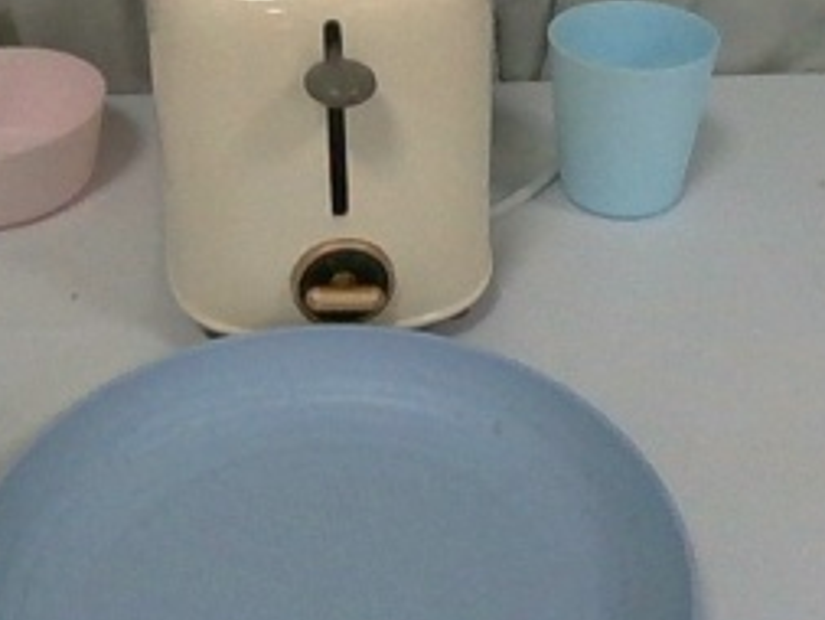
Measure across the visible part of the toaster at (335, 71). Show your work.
Real size ~ 12.5 cm
Edges: (153, 79), (489, 66)
Size in the image = sqrt((489 - 153)**2 + (79 - 66)**2) = 336 px
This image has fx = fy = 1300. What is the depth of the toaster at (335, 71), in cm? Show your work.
Depth = focal length * real size / size in the image = 1300 * 12.5 / 336 = 48.4 cm
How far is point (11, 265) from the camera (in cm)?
58.5
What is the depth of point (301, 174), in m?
0.47
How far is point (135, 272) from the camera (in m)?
0.58
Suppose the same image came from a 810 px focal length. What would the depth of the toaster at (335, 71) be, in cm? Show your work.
Depth = focal length * real size / size in the image = 810 * 12.5 / 336 = 30.1 cm
